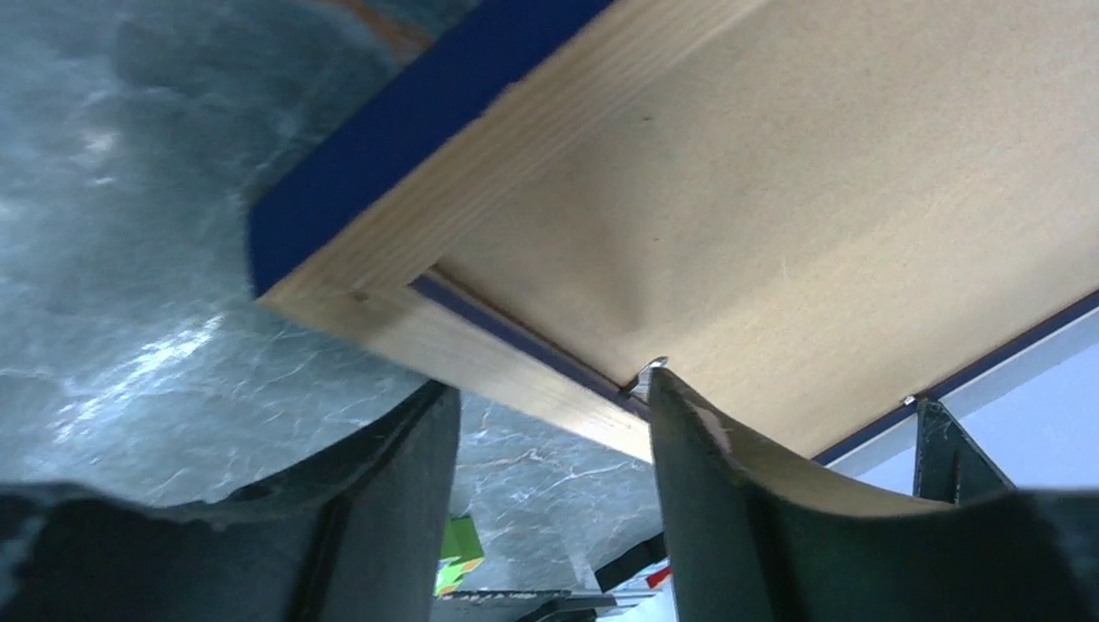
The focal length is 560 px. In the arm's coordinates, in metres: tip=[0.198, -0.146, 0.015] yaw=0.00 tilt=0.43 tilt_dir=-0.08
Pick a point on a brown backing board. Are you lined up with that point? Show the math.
Brown backing board: pixel (814, 226)
Going straight down, the gripper lands at: (551, 382)
Gap right in the picture ≈ 0.080 m
Gap up in the picture ≈ 0.023 m
Picture right, in the arm's axes = (cos(yaw), sin(yaw)) = (cos(0.00), sin(0.00)) = (1.000, 0.000)
Picture up, in the arm's axes = (-sin(yaw), cos(yaw)) = (0.000, 1.000)
Move = gap right * picture right + gap up * picture up = 0.080 * (1.000, 0.000) + 0.023 * (0.000, 1.000) = (0.080, 0.023) m
New position = tip + move = (0.198, -0.146) + (0.080, 0.023) = (0.278, -0.123) m
Length of the move = sqrt(0.080^2 + 0.023^2) = 0.083 m
Lined up (within 0.02 m)? 0.083 >= 0.02, so no
